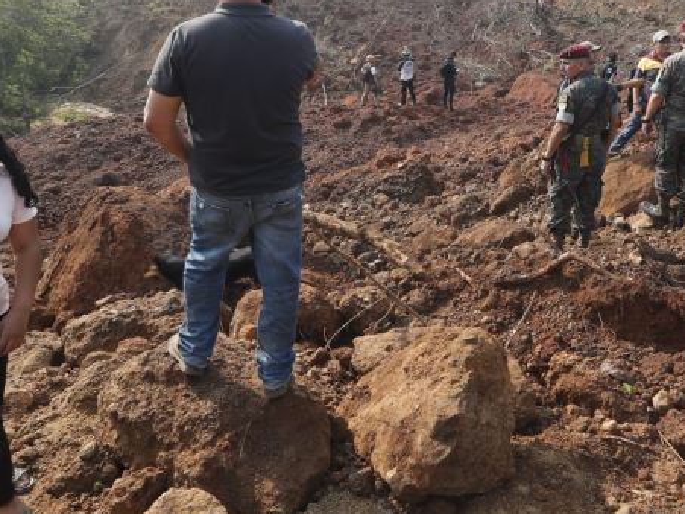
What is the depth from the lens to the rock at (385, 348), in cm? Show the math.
Opposite edges: (355, 371), (422, 327)
Actual size parallel to the image plane ~ 35.9 cm
Size in the image = sqrt((422 - 355)**2 + (371 - 327)**2) = 80 px
Focal length ~ 640 px
Distance = focal length * actual size / size in the image = 640 * 35.9 / 80 = 287.2 cm
